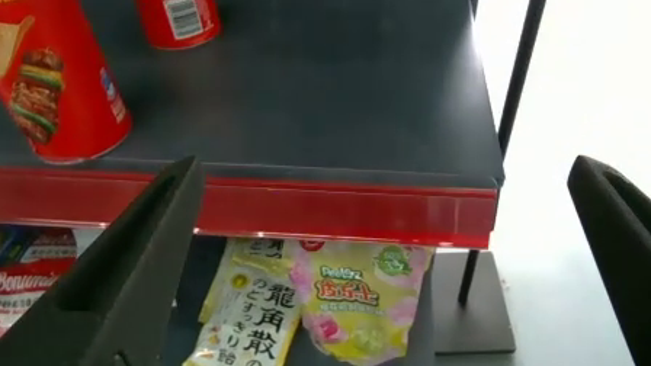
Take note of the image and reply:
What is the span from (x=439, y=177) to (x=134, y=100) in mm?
235

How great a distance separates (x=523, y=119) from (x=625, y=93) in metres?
0.448

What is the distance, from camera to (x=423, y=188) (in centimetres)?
28.9

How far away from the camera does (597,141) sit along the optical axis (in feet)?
5.347

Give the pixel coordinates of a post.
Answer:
(522, 58)

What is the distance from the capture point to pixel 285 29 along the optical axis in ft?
1.428

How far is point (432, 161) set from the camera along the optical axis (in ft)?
0.968

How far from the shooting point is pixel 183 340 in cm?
66.8

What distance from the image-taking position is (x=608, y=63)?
189.5 cm

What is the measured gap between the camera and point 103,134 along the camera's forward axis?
0.314m

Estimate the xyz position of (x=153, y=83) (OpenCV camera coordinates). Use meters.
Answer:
(-0.136, -0.078, 0.384)

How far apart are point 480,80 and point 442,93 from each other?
34 mm

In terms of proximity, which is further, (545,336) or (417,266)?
(545,336)

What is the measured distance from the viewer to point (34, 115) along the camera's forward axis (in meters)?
0.290

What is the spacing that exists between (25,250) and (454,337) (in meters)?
0.913

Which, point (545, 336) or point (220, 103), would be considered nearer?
point (220, 103)

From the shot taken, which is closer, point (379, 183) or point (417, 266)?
point (379, 183)

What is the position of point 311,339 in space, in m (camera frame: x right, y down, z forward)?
(-0.018, 0.215, 0.651)
